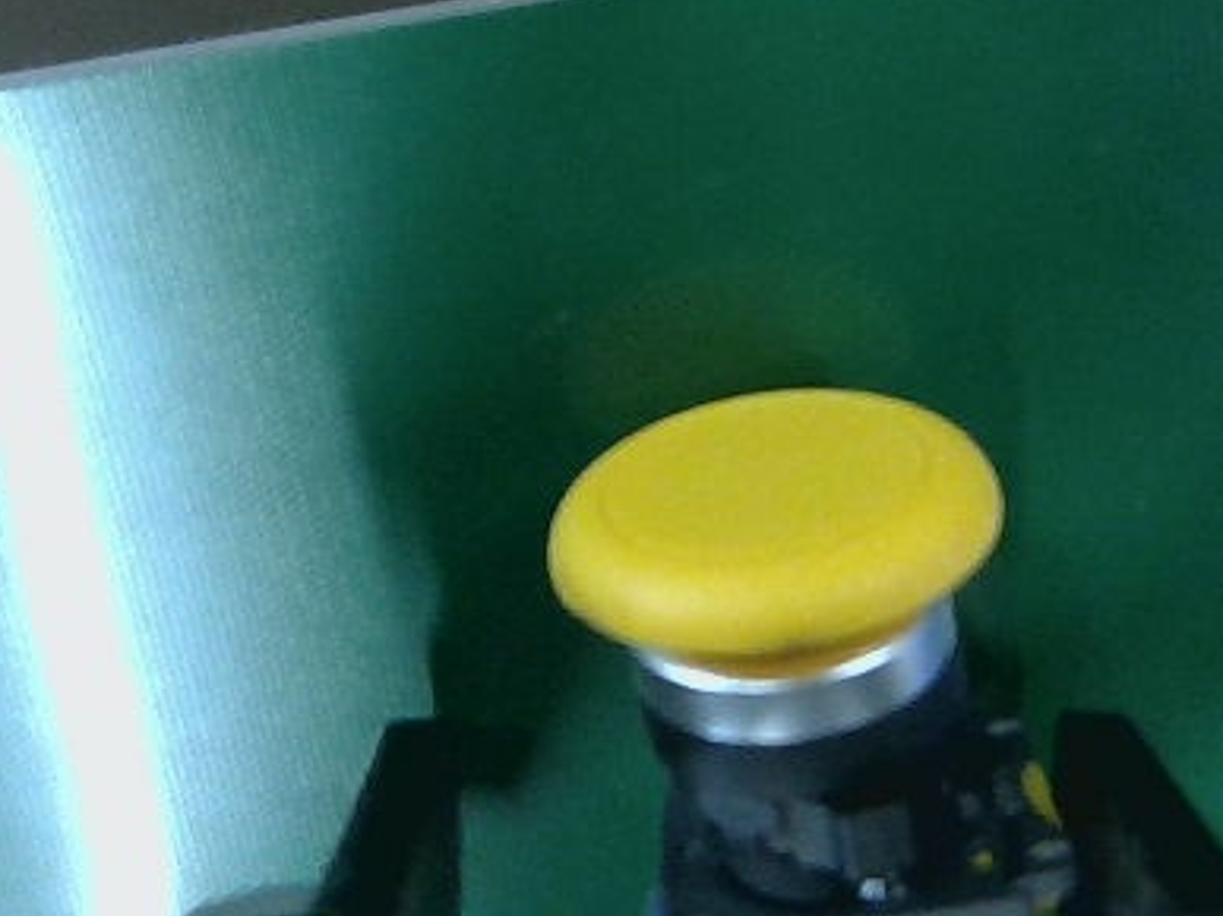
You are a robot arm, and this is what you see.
Measure the yellow button for me, longest side. Report lengths in inches.
approximately 1.5 inches
How far away does the yellow button sit from the point where this was shot, in inches?
approximately 4.8 inches
